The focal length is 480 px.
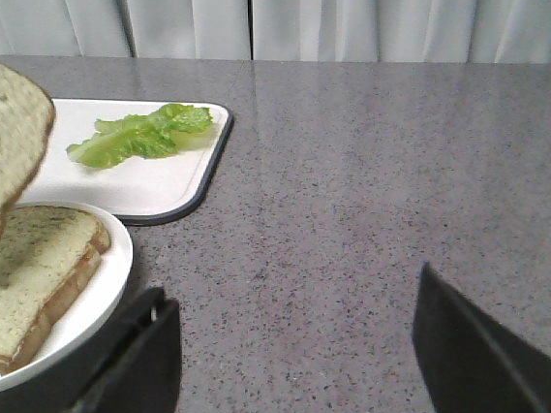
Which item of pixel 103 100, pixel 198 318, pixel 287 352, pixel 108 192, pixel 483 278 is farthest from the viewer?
pixel 103 100

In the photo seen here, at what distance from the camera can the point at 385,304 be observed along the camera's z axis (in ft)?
1.121

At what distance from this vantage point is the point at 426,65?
730 millimetres

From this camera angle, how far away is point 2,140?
32.7 cm

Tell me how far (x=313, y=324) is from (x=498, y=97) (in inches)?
18.17

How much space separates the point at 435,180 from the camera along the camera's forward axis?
470 millimetres

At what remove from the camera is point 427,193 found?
0.452m

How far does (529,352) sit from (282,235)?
1.076 ft

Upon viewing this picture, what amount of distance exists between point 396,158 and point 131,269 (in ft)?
0.957

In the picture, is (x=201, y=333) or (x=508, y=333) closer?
(x=508, y=333)

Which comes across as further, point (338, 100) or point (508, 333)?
point (338, 100)

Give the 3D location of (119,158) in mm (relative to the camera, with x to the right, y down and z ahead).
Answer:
(-163, -50, 502)

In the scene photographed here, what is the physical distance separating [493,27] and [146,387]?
0.764 metres

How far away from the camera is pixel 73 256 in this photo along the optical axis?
1.160 feet

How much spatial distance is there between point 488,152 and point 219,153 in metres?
0.291

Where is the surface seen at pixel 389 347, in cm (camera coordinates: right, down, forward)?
(7.4, 9.1, 31.3)

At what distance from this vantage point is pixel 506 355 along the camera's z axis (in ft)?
0.259

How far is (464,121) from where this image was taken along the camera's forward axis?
57.4 centimetres

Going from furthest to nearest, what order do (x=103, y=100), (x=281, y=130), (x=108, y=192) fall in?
(x=103, y=100) → (x=281, y=130) → (x=108, y=192)

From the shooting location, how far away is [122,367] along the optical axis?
85mm

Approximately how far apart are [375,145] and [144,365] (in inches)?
18.29

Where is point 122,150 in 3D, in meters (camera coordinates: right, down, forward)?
(-0.161, -0.059, 0.505)

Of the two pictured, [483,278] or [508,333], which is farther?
[483,278]
